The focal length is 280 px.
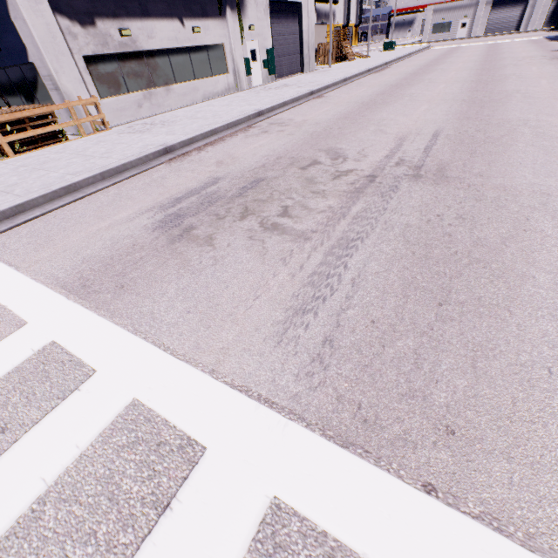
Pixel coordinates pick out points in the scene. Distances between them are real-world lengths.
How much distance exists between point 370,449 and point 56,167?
969 cm

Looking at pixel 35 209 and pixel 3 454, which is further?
pixel 35 209

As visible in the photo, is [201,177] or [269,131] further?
[269,131]

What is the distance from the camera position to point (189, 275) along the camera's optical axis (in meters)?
3.67

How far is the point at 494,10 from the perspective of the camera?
46812 millimetres

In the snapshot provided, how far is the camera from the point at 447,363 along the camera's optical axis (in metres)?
2.35

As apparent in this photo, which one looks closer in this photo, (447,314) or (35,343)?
(447,314)

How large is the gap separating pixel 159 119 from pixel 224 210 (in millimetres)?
10232

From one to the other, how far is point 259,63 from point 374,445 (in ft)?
80.4

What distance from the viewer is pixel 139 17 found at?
12484 mm

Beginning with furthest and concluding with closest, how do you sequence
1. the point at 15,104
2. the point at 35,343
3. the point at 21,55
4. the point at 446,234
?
the point at 15,104 → the point at 21,55 → the point at 446,234 → the point at 35,343

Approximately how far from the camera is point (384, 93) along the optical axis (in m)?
13.2

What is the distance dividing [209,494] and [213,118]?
12342 millimetres

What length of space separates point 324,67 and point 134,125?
887 inches

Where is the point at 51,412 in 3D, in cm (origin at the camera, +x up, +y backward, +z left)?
(-113, -236, 193)

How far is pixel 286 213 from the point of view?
4.75 metres

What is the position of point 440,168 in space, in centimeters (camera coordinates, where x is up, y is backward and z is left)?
(220, -557, -323)

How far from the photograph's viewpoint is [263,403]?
224 cm

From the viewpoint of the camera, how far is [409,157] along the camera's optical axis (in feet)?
20.5

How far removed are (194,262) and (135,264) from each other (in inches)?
35.1

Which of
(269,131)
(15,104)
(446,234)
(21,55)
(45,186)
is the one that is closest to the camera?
(446,234)

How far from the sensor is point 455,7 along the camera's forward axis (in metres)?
48.6

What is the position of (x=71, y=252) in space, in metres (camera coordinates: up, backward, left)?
(0.42, -4.45, 3.30)
